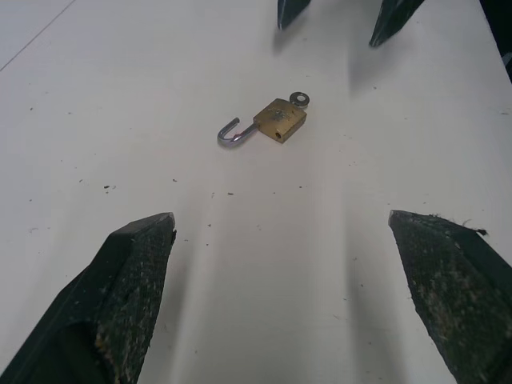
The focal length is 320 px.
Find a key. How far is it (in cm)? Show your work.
Pixel: (298, 100)
Edges: (290, 94), (308, 103)
Size in pixels = sqrt((308 - 290)^2 + (103 - 94)^2) = 20 px
Real size ≈ 1.3 cm
Depth = focal length * real size / size in pixels = 320 * 1.3 / 20 = 20.8 cm
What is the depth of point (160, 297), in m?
0.089
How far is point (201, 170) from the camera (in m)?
0.172
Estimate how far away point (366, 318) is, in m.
0.124
